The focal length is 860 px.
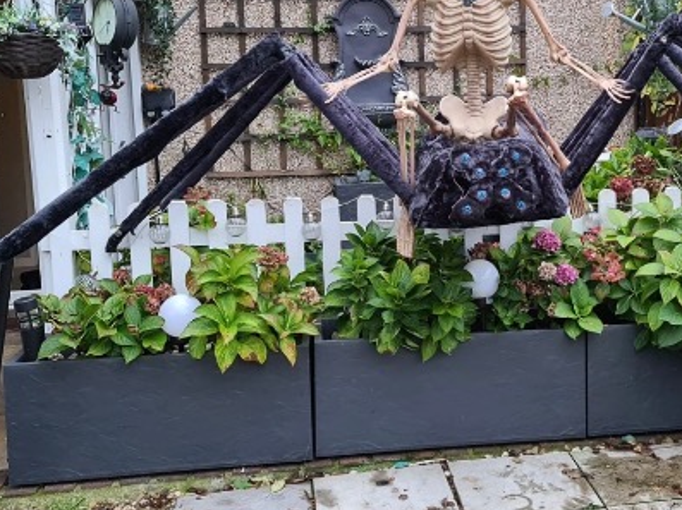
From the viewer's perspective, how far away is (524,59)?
6504 mm

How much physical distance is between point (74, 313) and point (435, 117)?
75.0 inches

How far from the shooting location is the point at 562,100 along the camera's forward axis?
662 centimetres

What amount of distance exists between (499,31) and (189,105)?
1.12 metres

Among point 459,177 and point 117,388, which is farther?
point 117,388

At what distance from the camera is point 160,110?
6352 millimetres

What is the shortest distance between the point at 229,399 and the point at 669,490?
191 centimetres

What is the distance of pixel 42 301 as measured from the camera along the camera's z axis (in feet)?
13.2

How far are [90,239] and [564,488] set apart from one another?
2362mm

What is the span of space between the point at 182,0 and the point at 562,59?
4.13m

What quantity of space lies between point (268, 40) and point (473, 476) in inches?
79.2

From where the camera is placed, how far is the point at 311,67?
306 cm

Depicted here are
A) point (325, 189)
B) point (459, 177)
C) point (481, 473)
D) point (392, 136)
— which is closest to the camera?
point (459, 177)

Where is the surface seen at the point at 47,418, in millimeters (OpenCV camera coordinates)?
(-1218, 675, 3935)

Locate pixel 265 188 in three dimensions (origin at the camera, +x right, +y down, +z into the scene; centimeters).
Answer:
(-56, -52, 671)

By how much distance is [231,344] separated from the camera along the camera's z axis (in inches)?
147

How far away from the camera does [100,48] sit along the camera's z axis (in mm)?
4976

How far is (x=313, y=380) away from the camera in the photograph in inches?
155

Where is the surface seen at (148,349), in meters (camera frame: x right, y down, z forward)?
(-0.80, 0.39, 3.88)

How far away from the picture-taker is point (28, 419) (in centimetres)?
394

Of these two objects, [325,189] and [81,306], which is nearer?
[81,306]

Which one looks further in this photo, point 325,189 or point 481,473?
point 325,189

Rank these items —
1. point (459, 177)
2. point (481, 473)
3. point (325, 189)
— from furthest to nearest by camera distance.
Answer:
point (325, 189) → point (481, 473) → point (459, 177)
